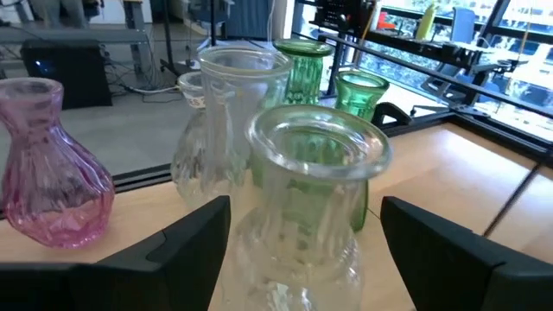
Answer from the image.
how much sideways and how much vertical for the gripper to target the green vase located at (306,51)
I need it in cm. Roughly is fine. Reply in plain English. 1cm right and 6cm up should do it.
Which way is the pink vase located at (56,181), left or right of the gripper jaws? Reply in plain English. That's left.
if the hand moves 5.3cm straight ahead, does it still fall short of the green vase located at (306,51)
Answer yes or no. yes
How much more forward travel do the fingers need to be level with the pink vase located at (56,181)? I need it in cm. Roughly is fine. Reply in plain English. 6cm from the fingertips.
